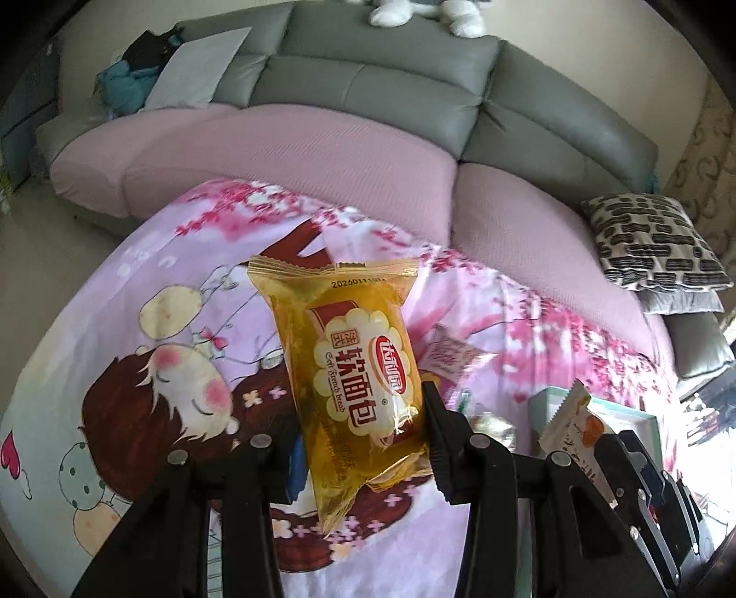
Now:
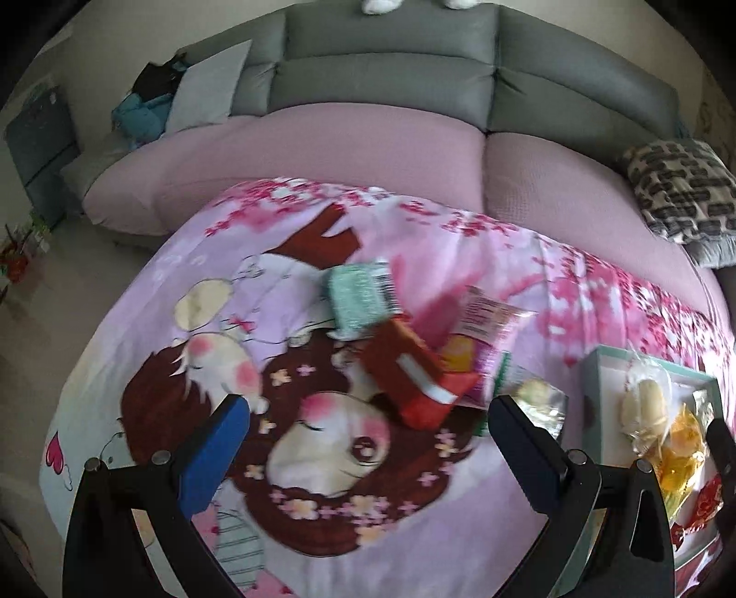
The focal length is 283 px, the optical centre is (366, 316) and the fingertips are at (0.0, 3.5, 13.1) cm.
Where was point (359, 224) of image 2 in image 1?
[333, 247]
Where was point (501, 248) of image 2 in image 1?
[466, 287]
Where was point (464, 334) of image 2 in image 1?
[431, 371]
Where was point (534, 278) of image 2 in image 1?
[494, 319]
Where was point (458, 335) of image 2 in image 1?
[426, 371]
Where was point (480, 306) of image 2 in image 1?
[448, 346]
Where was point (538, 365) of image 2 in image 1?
[492, 400]
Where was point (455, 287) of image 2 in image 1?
[421, 322]
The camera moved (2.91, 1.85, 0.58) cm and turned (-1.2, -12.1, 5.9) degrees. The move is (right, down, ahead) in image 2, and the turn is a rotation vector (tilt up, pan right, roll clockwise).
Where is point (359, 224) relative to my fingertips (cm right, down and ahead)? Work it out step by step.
Same point in image 1: (333, 247)
Lens distortion: small
Without the rotation = (333, 247) rotated by (1.2, 12.1, -5.9) degrees = (386, 242)
Shift in x = 386 - 359 = 27 px
Pixels from centre = 386 - 366 = 20 px
Depth = (focal length * move right - pixels from centre * move ahead) / shift = (283 * 2.91 - 20 * 0.58) / 27 = (823.53 - 11.6) / 27 = 811.93 / 27 = 30.1 cm
Right of the camera: about -0.9 cm
Down from the camera: about -10.2 cm
Offset = (right, down, depth) - fingertips = (-0.9, -10.2, 30.1) - (0.0, 3.5, 13.1) = (-0.9, -13.7, 17.0) cm
Would the fingertips close on that exact spot? no
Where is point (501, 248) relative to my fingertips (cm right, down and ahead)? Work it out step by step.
Same point in image 1: (466, 287)
Lens distortion: too large to triangulate
Depth: about 28.7 cm
Right of the camera: about 15.2 cm
Down from the camera: about -7.7 cm
Offset = (right, down, depth) - fingertips = (15.2, -7.7, 28.7) - (0.0, 3.5, 13.1) = (15.2, -11.2, 15.6) cm
Would the fingertips close on that exact spot? no
